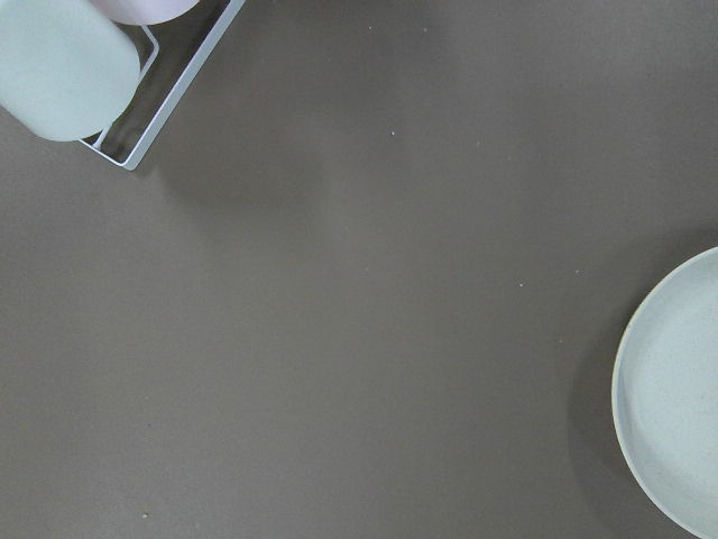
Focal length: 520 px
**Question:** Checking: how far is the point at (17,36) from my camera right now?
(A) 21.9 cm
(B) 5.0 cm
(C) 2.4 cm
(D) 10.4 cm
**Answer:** A

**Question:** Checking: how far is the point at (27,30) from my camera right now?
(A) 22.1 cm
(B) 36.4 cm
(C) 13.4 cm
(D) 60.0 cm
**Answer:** A

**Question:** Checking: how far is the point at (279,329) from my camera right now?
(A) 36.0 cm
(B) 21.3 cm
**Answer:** A

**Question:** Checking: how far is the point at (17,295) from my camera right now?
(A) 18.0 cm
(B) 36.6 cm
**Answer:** B

